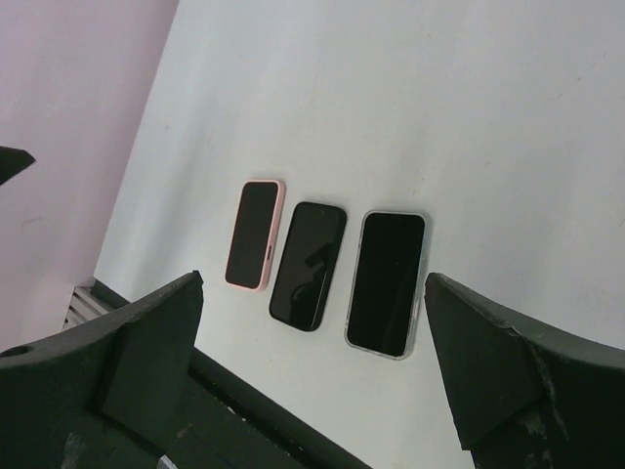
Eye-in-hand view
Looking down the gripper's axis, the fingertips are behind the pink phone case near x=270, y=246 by 22.8 centimeters.
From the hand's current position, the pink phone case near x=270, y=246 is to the left.
